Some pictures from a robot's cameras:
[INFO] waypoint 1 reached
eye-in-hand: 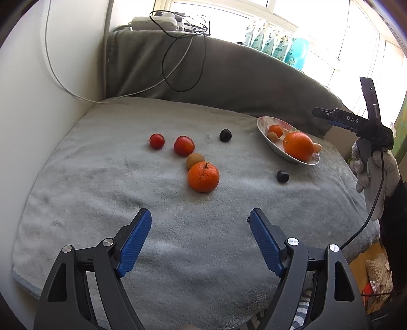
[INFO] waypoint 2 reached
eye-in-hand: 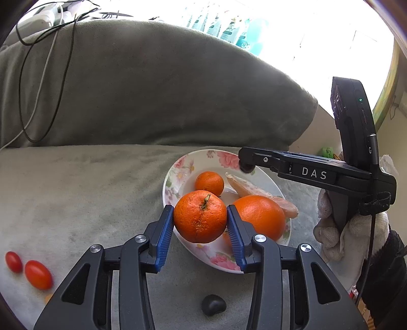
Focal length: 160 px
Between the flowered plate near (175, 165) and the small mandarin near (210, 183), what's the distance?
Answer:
approx. 4.7 centimeters
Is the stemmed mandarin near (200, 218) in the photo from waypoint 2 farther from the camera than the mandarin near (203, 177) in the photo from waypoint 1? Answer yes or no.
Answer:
no
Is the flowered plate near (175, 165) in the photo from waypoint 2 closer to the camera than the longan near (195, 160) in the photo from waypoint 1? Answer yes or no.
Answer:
yes
